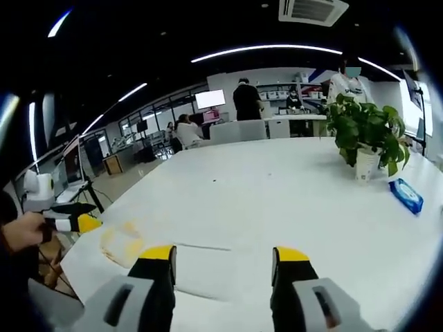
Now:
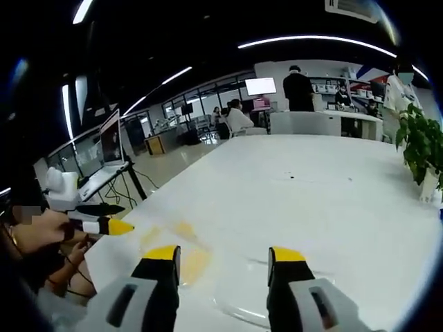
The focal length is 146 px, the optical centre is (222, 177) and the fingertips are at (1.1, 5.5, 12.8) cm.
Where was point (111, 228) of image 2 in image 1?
[81, 224]
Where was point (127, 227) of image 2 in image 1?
[95, 222]
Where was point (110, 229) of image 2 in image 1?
[80, 226]
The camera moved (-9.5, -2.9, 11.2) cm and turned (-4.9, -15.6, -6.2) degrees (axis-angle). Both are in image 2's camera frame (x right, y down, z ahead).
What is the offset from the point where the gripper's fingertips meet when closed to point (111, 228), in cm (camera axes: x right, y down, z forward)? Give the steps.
Same point in image 1: (81, 224)
Lens distortion: too large to triangulate
Depth ≈ 17.9 cm
Right of the camera ≈ -18.4 cm
Down from the camera ≈ 8.5 cm
Offset = (right, down, depth) - fingertips = (-18.4, 8.5, 17.9) - (1.1, 5.5, 12.8) = (-19.5, 3.0, 5.1) cm
Between the fingers? no
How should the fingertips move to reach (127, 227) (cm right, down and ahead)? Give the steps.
Same point in image 1: (95, 222)
Lens distortion: too large to triangulate
Depth ≈ 20.4 cm
Right of the camera ≈ -16.6 cm
Down from the camera ≈ 8.7 cm
Offset = (right, down, depth) - fingertips = (-16.6, 8.7, 20.4) - (1.1, 5.5, 12.8) = (-17.7, 3.2, 7.6) cm
Between the fingers? no
